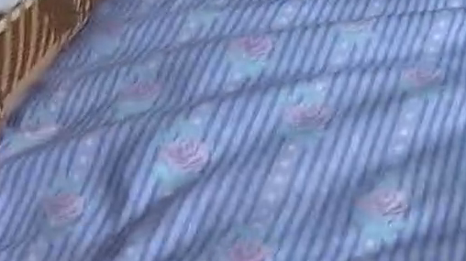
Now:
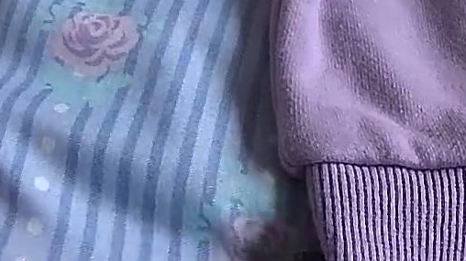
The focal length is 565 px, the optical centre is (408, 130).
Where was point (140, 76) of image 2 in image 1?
out of view
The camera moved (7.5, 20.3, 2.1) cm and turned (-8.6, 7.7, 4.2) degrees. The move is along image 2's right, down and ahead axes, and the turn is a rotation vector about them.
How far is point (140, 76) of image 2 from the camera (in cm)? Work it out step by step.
Same point in image 1: out of view, so can't triangulate
Estimated depth ≈ 12.2 cm
